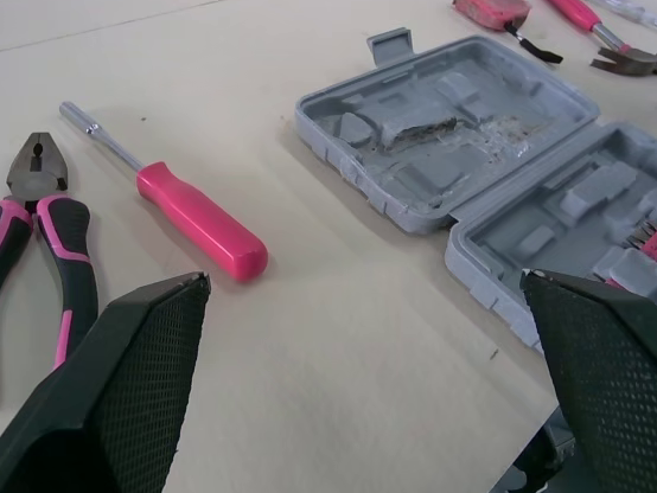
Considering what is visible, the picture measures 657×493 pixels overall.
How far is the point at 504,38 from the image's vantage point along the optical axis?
16.99 inches

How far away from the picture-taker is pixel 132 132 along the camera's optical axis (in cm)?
28.7

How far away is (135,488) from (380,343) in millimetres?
159

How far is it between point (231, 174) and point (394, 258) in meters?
0.106

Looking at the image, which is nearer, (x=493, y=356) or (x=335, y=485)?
(x=335, y=485)

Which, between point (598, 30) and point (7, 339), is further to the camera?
point (598, 30)

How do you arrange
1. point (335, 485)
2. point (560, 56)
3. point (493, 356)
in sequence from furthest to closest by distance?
point (560, 56) → point (493, 356) → point (335, 485)

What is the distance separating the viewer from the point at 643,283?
0.231m

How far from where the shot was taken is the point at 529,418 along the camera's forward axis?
0.661ft

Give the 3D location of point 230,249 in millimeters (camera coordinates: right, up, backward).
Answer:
(-47, -2, -220)

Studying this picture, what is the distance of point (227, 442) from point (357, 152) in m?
0.176

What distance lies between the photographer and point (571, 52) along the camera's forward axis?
0.428m

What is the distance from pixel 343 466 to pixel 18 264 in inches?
6.75

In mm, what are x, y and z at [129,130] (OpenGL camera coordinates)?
(-124, 72, -288)

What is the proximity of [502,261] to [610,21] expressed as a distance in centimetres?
40.5

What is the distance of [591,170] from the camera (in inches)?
11.75

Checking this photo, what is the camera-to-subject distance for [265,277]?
0.754 feet

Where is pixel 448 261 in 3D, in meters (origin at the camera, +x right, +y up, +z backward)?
(0.060, -0.008, -0.237)

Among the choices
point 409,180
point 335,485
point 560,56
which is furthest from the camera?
point 560,56

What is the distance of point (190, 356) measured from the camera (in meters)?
0.091

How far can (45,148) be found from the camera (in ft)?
0.831

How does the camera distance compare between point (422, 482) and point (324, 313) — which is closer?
point (422, 482)

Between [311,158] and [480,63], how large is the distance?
18.1cm
